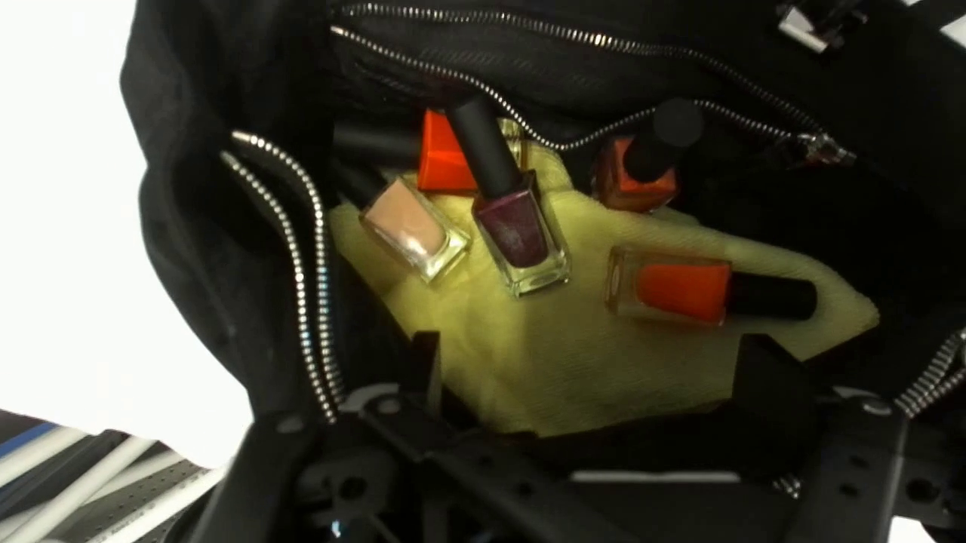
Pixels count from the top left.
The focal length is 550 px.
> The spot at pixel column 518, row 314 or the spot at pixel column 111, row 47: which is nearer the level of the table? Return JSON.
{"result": "spot at pixel column 111, row 47"}
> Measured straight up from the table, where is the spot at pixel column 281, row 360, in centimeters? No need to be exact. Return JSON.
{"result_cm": 14}
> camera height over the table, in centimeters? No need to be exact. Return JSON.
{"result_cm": 26}
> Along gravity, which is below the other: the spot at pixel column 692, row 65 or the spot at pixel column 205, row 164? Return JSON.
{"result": "spot at pixel column 692, row 65"}
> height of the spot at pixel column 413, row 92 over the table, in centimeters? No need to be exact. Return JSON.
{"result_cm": 5}
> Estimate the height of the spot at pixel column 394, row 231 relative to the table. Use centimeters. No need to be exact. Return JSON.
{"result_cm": 4}
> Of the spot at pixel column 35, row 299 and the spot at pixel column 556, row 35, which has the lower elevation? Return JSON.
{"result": "spot at pixel column 35, row 299"}
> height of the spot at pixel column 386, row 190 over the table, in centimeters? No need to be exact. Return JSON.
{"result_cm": 4}
